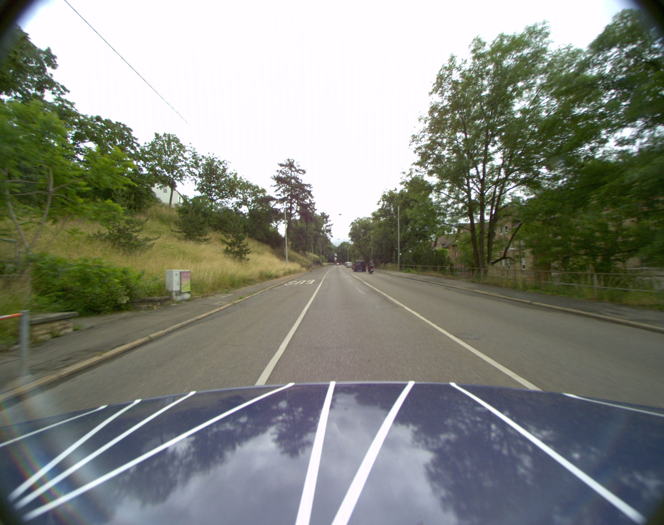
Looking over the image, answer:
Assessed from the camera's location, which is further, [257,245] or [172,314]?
[257,245]

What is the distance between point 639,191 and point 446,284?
329 inches

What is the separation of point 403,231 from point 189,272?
27966 millimetres

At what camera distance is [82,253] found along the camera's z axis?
10962 mm

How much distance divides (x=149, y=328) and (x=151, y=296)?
344 cm

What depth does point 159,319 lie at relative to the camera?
24.4ft

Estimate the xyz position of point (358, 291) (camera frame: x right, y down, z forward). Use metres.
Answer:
(1.32, 1.37, 12.14)

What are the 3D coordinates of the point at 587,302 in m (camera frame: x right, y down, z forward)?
(8.47, 1.23, 7.78)

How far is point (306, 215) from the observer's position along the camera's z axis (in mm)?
41616

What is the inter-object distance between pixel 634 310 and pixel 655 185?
3463mm

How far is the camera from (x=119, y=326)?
21.9 ft

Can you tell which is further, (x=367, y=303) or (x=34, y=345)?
(x=367, y=303)

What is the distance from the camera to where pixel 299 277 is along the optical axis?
28080 mm

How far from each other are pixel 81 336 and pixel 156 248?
1217cm

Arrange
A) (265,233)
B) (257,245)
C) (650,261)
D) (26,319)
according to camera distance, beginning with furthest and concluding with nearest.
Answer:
(265,233) > (257,245) > (650,261) > (26,319)

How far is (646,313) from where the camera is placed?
20.1 feet

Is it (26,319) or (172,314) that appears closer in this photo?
(26,319)

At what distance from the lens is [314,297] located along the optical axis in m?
11.3

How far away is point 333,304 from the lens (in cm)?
930

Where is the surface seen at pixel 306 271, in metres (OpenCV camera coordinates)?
(-4.74, 1.17, 40.83)

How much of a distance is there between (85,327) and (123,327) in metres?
1.06

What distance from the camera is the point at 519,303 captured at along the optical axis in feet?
28.1

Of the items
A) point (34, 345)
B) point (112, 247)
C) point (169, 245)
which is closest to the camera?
point (34, 345)
